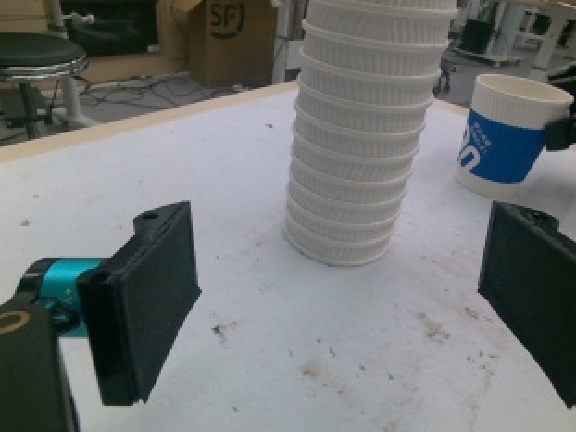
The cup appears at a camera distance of 12.4 inches.
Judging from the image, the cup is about 4.3 inches long.
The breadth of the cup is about 2.5 inches.
